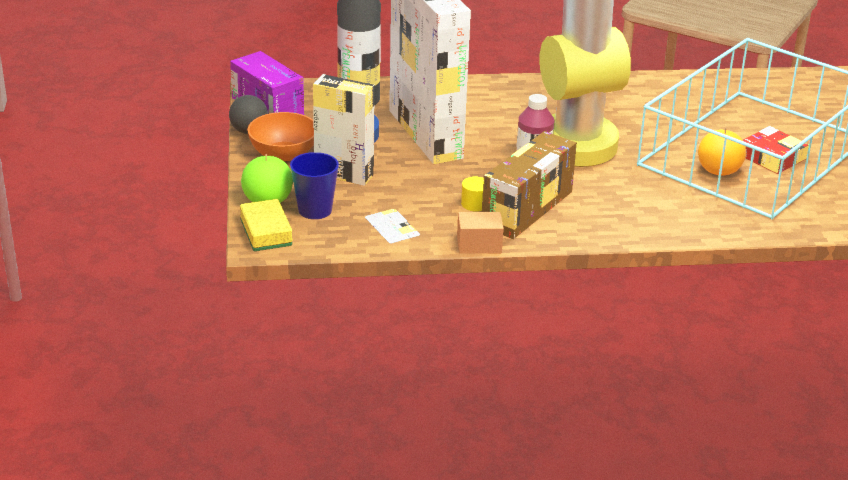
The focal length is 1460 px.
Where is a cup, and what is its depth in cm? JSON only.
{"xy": [314, 183], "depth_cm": 225.9}
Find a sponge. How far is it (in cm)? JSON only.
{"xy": [266, 225], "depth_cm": 223.4}
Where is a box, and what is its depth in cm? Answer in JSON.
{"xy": [530, 182], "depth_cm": 225.3}
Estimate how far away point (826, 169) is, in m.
2.470
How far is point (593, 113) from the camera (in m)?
2.443
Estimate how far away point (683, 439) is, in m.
3.197
